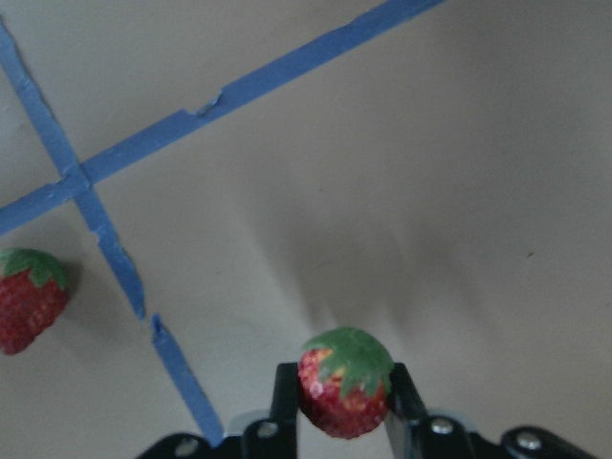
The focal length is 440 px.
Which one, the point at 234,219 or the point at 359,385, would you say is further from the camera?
the point at 234,219

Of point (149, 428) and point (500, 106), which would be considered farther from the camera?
point (149, 428)

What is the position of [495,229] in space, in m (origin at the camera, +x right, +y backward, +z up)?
(0.075, -0.176, 0.001)

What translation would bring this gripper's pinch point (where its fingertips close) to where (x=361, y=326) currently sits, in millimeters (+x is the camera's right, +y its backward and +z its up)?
(10, -22, 18)

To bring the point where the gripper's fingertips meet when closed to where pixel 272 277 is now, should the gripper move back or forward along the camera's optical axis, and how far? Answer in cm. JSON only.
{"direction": "forward", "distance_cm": 2.1}

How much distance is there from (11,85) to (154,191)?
71 mm

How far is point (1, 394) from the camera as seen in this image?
19.2cm

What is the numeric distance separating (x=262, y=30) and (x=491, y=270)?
13.0cm

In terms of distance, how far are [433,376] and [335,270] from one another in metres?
0.061

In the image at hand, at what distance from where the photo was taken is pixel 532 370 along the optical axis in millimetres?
182

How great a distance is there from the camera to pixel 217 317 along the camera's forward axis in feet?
0.606

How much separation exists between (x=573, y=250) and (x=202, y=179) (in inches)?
5.91

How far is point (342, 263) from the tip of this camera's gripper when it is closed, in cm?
4.9

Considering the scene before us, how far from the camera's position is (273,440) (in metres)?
0.108

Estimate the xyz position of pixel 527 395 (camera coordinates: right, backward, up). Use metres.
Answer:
(0.091, -0.183, -0.068)

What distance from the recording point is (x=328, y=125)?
0.571ft

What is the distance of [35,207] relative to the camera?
7.17 inches

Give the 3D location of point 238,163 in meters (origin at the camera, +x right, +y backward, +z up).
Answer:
(-0.027, -0.177, 0.027)

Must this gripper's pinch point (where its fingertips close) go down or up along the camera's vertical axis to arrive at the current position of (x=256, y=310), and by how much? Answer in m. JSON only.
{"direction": "up", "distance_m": 0.025}

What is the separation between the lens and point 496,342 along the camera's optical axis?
0.594ft

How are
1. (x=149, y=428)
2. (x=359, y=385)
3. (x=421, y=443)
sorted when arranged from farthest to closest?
(x=149, y=428), (x=359, y=385), (x=421, y=443)

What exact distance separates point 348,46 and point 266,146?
0.163ft

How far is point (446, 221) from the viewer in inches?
6.94

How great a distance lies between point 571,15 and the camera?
0.542ft

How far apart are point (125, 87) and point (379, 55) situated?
0.328 ft

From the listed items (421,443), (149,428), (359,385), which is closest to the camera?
(421,443)
